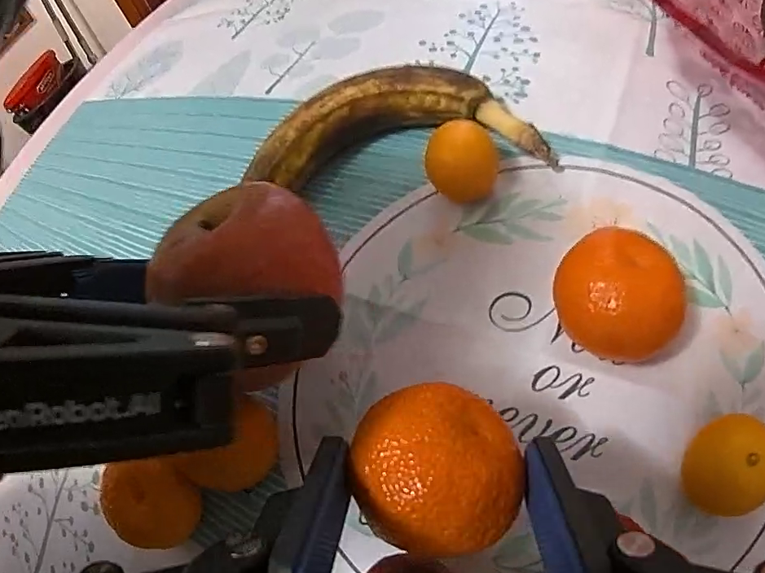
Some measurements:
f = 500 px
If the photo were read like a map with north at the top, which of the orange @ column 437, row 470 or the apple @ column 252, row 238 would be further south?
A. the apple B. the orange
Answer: B. the orange
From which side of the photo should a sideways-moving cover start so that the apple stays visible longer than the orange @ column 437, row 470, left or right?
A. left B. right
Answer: B. right
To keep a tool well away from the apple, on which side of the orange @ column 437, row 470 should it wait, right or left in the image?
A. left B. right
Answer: B. right
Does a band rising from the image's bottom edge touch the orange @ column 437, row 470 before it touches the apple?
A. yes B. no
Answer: A. yes
